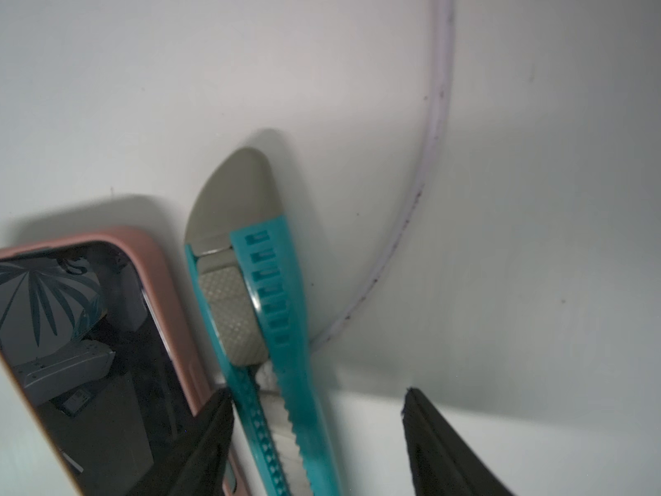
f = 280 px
Operator: How far from the camera would you say the slim teal knife located at x=270, y=343 is?
Robot: About 79 millimetres.
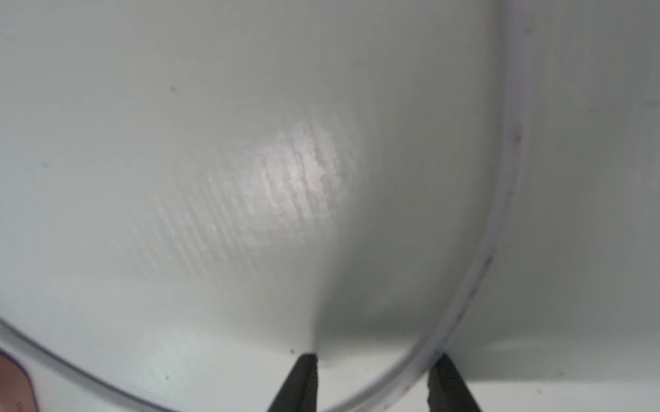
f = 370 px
Operator: How far from the camera would you say the spot at pixel x=584, y=108 is?
Robot: About 55 millimetres.
